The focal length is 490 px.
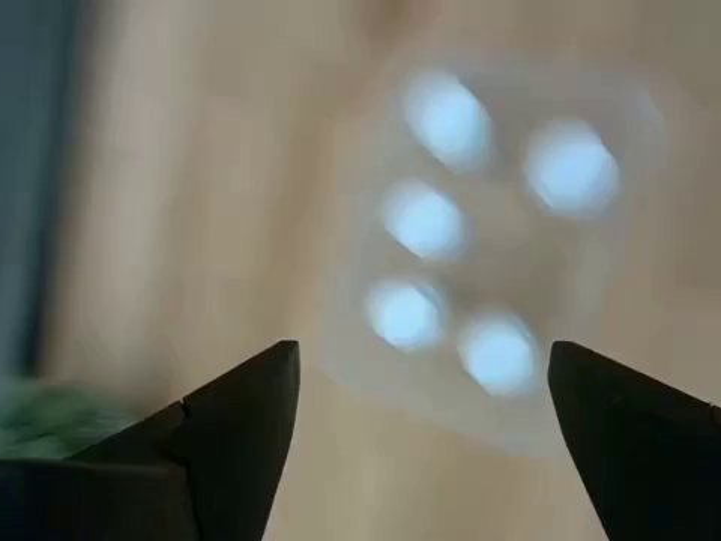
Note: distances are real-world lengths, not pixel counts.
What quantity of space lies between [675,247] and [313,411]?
0.265 meters

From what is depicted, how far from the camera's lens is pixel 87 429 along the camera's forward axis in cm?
35.4

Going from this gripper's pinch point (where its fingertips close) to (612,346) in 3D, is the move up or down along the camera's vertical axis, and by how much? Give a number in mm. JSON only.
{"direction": "down", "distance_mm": 27}

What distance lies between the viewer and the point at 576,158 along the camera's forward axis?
0.782ft

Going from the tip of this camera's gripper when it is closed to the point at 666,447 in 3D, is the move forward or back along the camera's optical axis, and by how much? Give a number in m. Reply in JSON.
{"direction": "back", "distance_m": 0.043}

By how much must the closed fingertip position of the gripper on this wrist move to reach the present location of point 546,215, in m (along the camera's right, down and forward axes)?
(0.108, -0.055, 0.202)

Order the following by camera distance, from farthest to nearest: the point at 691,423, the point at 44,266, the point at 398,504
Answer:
the point at 44,266 → the point at 398,504 → the point at 691,423

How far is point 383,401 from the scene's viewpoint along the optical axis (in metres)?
0.346

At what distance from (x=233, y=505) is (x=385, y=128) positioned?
0.996 feet

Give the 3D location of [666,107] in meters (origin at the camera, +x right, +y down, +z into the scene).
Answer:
(0.184, -0.098, 0.290)

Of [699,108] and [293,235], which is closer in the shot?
[699,108]

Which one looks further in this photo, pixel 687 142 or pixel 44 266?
pixel 44 266

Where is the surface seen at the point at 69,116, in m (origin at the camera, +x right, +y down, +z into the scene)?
(-0.251, -0.133, 0.420)

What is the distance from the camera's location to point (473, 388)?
327 mm

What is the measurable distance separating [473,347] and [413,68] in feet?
0.649

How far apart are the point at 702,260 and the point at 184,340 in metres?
0.367

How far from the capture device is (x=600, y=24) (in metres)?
0.299

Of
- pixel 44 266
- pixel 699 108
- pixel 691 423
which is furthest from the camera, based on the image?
pixel 44 266

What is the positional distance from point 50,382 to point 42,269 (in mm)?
101

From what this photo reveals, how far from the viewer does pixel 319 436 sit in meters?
0.361

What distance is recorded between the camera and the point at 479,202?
1.061 feet

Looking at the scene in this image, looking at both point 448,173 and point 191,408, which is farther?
point 448,173

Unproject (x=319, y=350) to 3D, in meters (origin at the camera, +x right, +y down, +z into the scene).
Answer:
(-0.030, 0.059, 0.359)

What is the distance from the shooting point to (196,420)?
67 mm

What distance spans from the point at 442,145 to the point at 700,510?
29.3 centimetres

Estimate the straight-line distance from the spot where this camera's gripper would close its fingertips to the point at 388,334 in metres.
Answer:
0.156

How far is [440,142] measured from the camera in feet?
1.079
